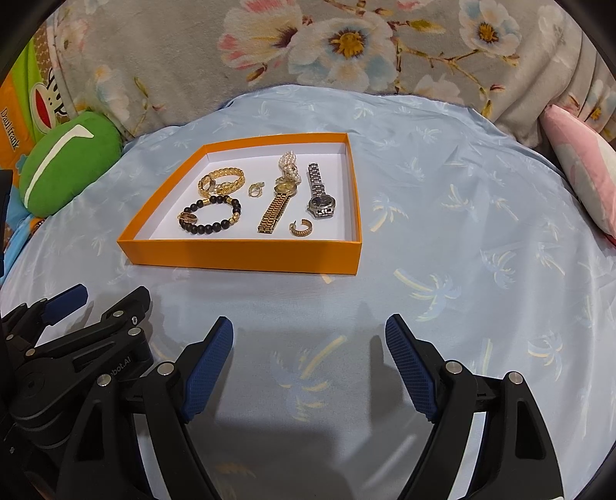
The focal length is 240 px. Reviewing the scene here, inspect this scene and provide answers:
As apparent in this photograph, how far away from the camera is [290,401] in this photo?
0.109 metres

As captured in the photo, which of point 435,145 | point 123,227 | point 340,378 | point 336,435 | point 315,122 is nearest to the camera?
point 336,435

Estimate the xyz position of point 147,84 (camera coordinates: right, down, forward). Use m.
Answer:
(-0.380, -0.410, 0.345)

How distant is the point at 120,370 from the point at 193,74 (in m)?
0.566

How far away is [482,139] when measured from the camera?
35.5 cm

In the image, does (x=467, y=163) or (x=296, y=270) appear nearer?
(x=296, y=270)

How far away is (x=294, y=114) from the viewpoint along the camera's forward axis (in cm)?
36.1

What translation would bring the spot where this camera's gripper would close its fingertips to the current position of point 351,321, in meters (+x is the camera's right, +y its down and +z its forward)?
(0.024, 0.002, 0.011)

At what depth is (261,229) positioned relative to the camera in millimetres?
199

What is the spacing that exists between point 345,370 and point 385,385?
0.024 metres

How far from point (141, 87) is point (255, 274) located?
22.91 inches

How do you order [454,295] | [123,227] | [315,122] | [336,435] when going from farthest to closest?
[315,122]
[123,227]
[454,295]
[336,435]

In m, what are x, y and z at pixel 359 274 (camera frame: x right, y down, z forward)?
(0.035, 0.011, 0.165)

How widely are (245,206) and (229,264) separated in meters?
0.084

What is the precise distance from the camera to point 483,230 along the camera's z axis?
0.618ft

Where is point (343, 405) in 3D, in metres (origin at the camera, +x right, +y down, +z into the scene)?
(0.018, 0.076, 0.106)

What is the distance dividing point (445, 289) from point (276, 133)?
331 millimetres

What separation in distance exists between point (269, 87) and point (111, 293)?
1.581 ft

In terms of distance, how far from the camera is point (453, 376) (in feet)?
0.202

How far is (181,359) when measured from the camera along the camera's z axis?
0.075 m

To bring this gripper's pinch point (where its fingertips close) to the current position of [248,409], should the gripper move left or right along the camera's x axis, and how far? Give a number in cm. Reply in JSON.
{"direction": "left", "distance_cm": 3.3}

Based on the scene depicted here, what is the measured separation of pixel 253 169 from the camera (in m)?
0.285

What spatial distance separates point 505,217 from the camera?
0.674ft

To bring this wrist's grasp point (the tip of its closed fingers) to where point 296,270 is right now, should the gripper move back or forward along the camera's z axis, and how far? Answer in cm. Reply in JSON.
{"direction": "forward", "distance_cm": 3.6}

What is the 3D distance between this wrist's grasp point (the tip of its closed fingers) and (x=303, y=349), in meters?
0.016

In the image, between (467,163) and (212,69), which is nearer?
(467,163)

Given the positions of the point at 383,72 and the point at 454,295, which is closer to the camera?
the point at 454,295
